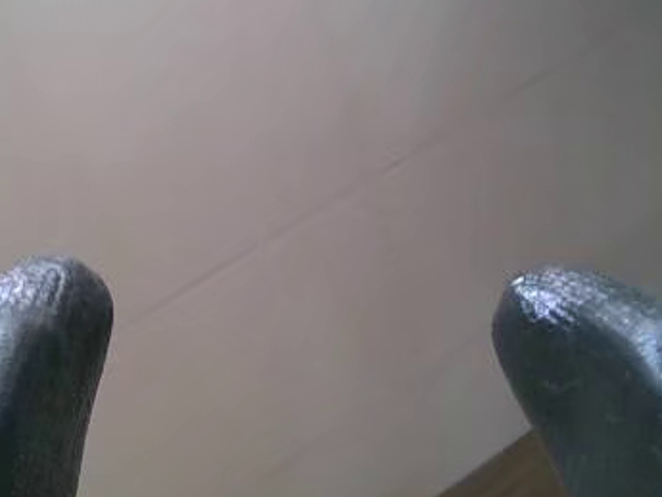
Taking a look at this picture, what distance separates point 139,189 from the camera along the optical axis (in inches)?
20.22

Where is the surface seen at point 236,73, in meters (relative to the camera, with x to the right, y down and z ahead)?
(-0.063, -0.116, 0.510)

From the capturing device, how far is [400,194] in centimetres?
65.4

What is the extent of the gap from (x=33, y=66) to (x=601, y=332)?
0.419 meters

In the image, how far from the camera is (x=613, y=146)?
0.808 meters

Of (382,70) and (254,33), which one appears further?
(382,70)

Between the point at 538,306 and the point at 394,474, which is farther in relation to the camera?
the point at 394,474

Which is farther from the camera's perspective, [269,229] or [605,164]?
[605,164]

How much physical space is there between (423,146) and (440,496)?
1.531ft

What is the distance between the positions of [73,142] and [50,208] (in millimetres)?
46

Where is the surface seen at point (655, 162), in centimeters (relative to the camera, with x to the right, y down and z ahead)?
(33.7, -9.1, 84.4)

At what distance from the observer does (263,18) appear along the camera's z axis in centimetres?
50.0

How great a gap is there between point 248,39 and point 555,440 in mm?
443

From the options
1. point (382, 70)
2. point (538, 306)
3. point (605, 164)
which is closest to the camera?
point (538, 306)

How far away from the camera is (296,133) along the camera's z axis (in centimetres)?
56.2

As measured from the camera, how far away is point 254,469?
0.780 metres

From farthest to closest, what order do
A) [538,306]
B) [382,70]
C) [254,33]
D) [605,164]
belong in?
1. [605,164]
2. [382,70]
3. [254,33]
4. [538,306]

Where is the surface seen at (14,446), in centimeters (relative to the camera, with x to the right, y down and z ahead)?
(-2.7, 1.7, 6.6)

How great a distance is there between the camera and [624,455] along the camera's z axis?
7.7 cm

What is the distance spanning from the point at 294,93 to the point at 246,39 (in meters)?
0.058

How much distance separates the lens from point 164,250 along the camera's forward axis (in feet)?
1.805

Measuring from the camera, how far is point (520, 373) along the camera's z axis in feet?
0.332

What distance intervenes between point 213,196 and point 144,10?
0.146 m
